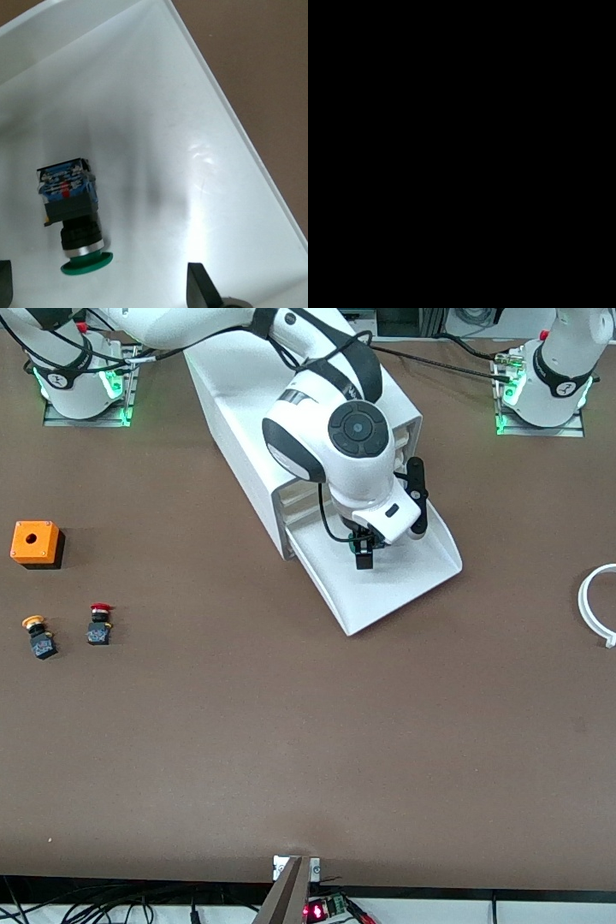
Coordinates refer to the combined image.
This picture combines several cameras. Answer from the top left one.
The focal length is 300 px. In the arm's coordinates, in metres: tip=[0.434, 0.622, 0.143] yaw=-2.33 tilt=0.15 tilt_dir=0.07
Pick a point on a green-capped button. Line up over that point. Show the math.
Green-capped button: at (72, 213)
Going straight down, the gripper lands at: (117, 235)
Offset right in the image ≈ -0.028 m
Offset up in the image ≈ 0.023 m
Image right, in the arm's axes = (cos(yaw), sin(yaw)) = (cos(-2.33), sin(-2.33)) = (-0.688, -0.725)
Image up, in the arm's axes = (-sin(yaw), cos(yaw)) = (0.725, -0.688)
Move = offset right × image right + offset up × image up = -0.028 × (-0.688, -0.725) + 0.023 × (0.725, -0.688) = (0.036, 0.004) m
Target = tip + move = (0.434, 0.622) + (0.036, 0.004) = (0.470, 0.626) m
Length of the move = √(0.036² + 0.004²) = 0.036 m
Already lined up (within 0.02 m)? 0.036 ≥ 0.02, so no
